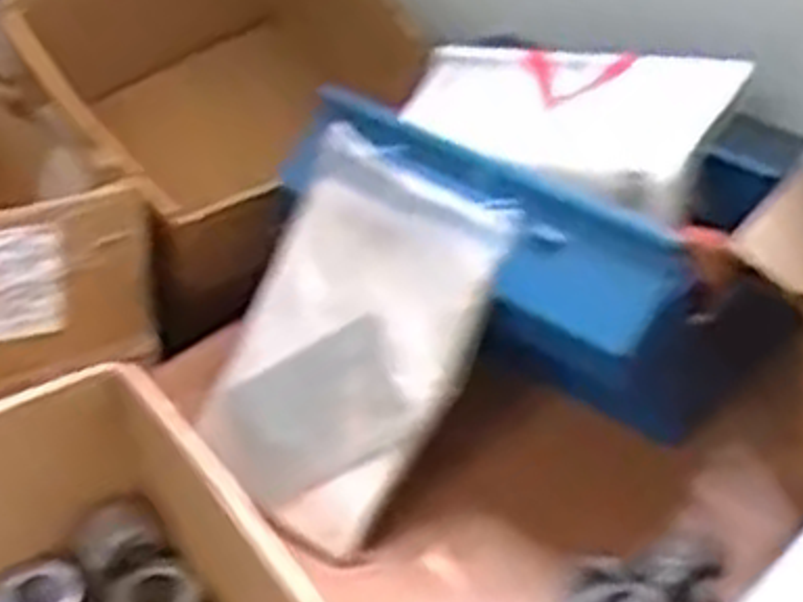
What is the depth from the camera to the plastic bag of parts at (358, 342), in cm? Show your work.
Opposite edges: (430, 179), (276, 526)
Real size across the line of sight ≈ 28.4 cm
Apparent size = √((430 − 276)² + (526 − 179)²) = 380 px
Focal length ≈ 1440 px
Distance from the camera = focal length × real size ÷ apparent size = 1440 × 28.4 ÷ 380 = 107.6 cm
